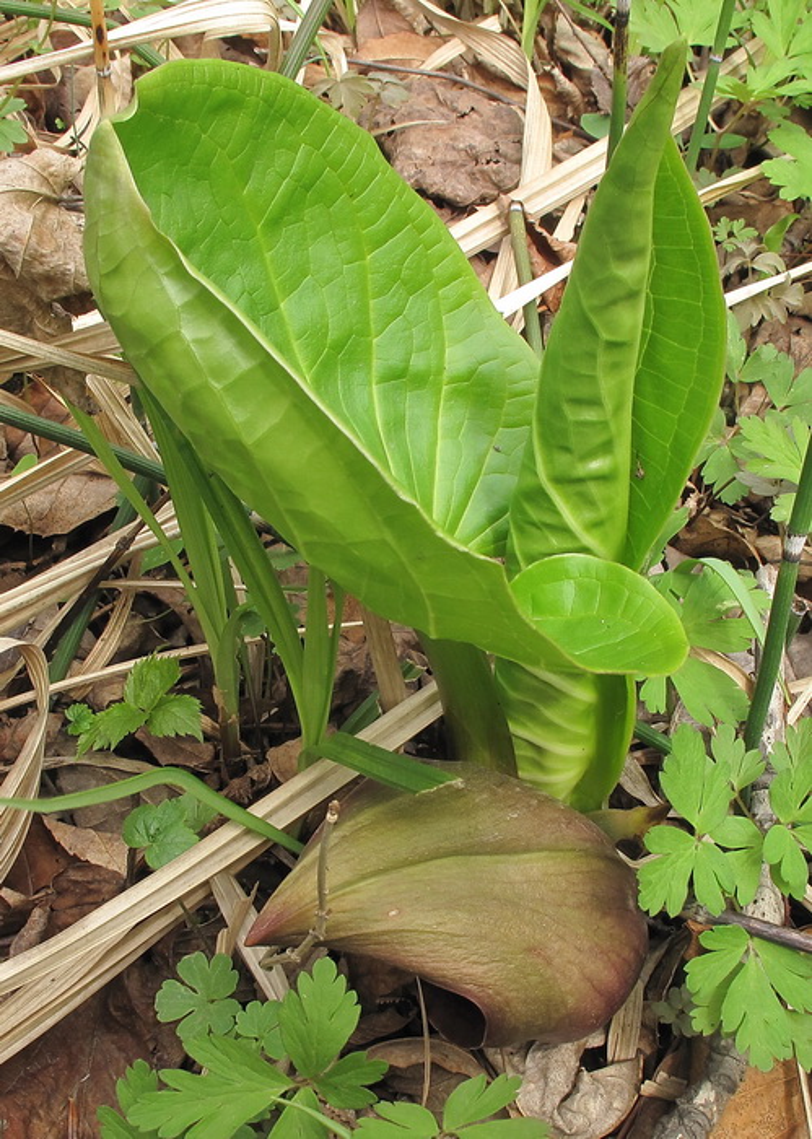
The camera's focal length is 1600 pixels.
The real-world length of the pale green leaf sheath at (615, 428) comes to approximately 18.4 centimeters.
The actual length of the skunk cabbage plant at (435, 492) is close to 24.7 centimeters.
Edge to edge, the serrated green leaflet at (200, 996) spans 2.0 centimeters.
